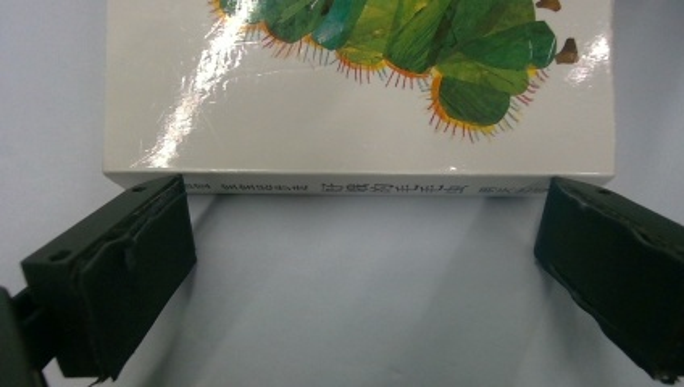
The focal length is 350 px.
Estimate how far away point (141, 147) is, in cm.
7.9
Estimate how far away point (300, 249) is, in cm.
10.0
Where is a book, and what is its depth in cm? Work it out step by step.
Position in the image: (363, 121)
Endpoints: (107, 97), (612, 97)
Span in pixels = 612 - 107 = 505 px
True span ≈ 12.7 cm
Depth = focal length × true span / span in pixels = 350 × 12.7 / 505 = 8.8 cm
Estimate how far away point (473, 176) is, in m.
0.080
